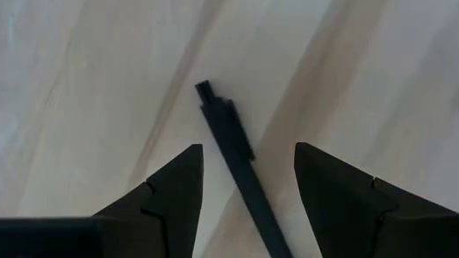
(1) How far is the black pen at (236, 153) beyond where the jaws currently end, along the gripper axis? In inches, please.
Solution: Roughly 0.7 in.
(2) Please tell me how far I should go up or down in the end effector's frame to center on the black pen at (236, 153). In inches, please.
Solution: Down by 0.4 in.
